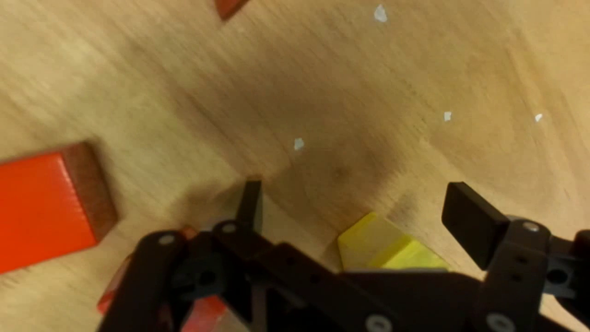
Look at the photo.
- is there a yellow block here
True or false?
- True
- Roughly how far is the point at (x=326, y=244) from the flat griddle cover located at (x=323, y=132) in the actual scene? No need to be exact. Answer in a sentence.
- I can't answer that: there isn't a flat griddle cover in the photo.
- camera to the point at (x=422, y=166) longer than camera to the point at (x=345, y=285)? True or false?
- True
